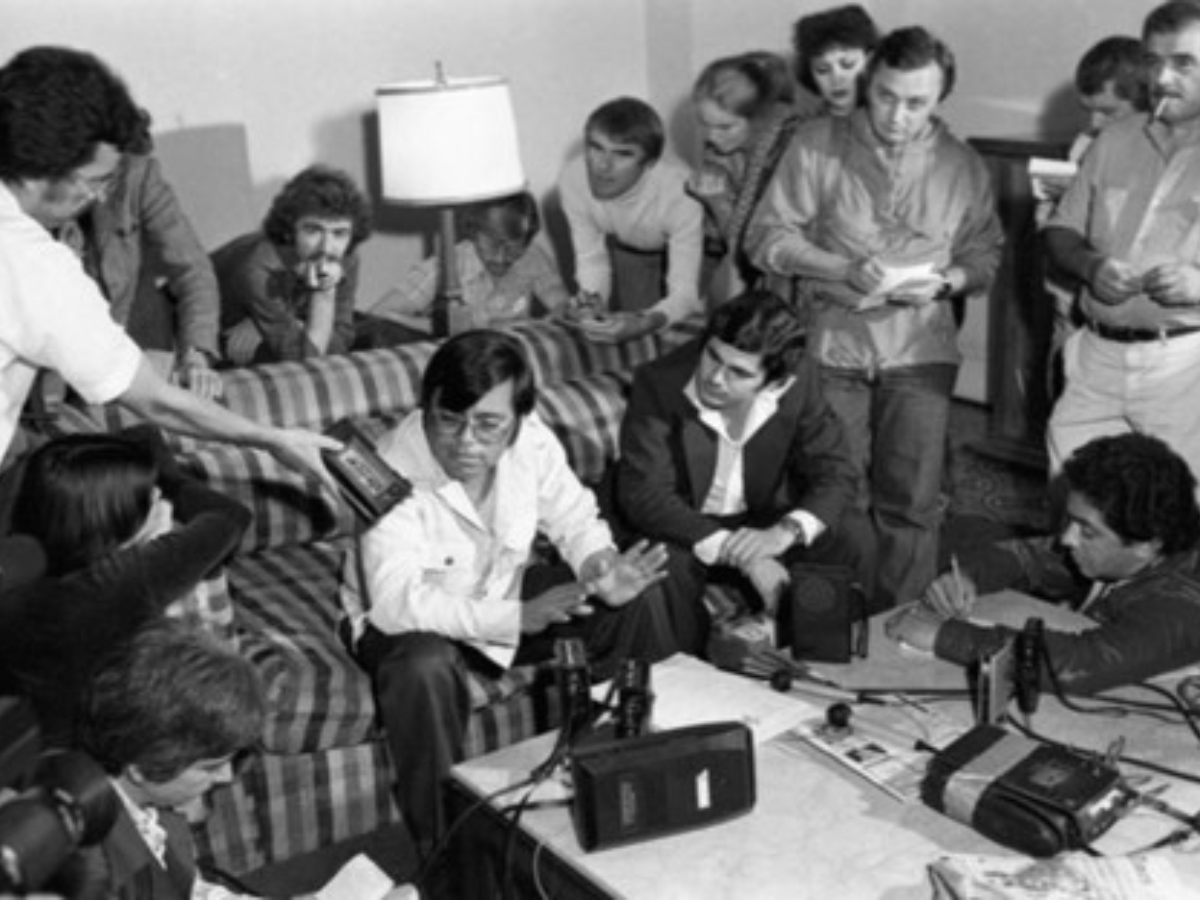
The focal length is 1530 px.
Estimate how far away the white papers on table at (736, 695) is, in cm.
231.2
